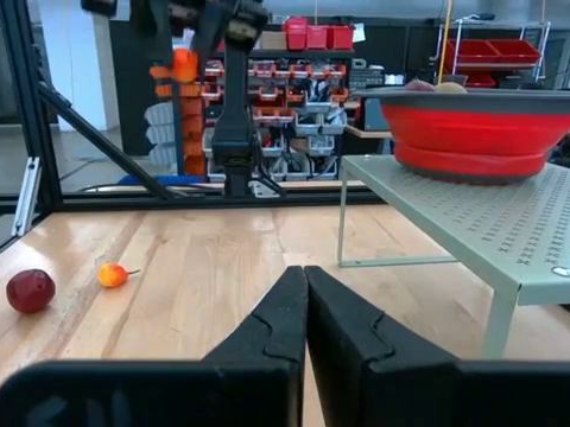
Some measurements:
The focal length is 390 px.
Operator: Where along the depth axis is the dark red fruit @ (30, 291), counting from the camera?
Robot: 39.3 cm
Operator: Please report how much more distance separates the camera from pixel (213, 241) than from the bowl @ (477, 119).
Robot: 28.4 cm
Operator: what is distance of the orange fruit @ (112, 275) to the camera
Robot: 45.9 cm
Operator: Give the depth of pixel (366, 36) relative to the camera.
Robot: 504.2 cm
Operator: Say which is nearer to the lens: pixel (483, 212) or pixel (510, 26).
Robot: pixel (483, 212)
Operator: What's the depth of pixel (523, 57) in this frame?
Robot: 510.9 cm
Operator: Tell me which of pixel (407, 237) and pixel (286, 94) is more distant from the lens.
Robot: pixel (286, 94)
